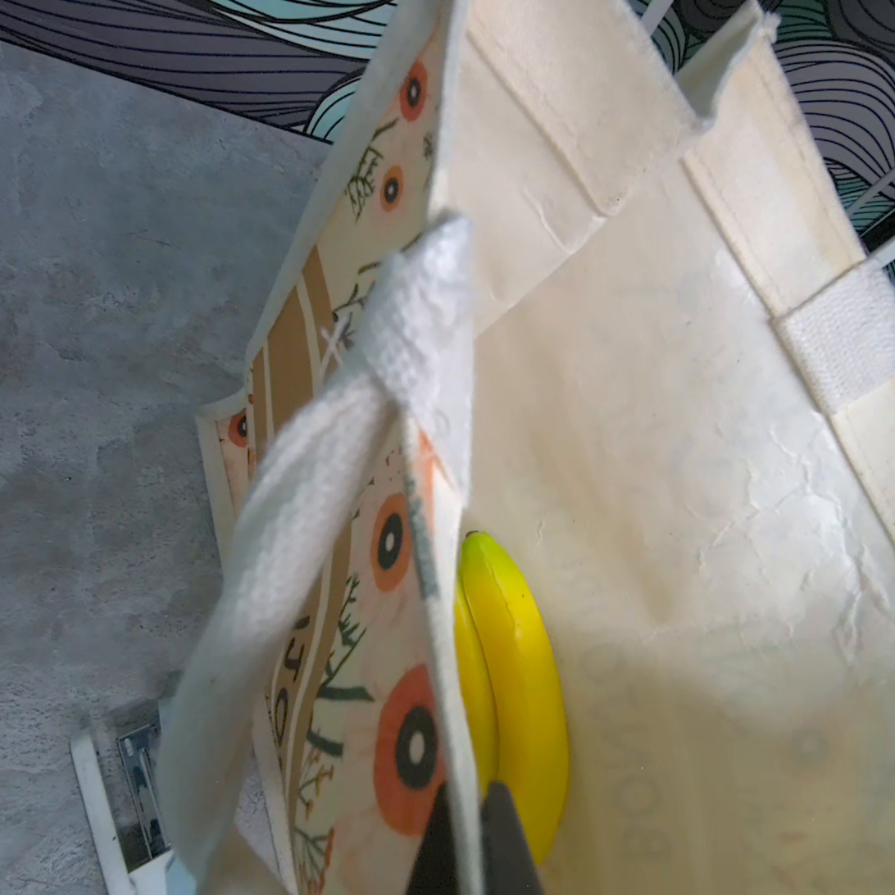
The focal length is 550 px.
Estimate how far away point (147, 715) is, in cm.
28.3
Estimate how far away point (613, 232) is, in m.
0.19
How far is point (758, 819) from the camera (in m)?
0.25
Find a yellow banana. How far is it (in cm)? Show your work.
Pixel: (515, 667)
Opposite edges: (493, 699), (562, 687)
Size in pixels = sqrt((562 - 493)^2 + (699 - 687)^2) = 70 px
Real size ≈ 3.9 cm
Distance from the camera = focal length * real size / size in pixels = 550 * 3.9 / 70 = 30.6 cm
